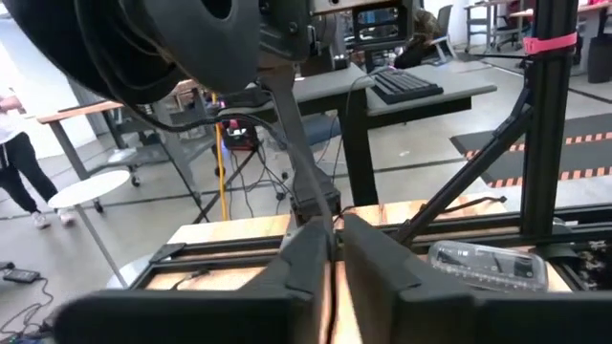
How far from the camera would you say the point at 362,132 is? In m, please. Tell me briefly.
In this image, the depth of the point at 362,132 is roughly 0.91 metres.
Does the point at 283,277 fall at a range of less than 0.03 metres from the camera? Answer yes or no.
No.
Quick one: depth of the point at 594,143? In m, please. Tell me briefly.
From the viewpoint of this photo, the point at 594,143 is 2.08 metres away.
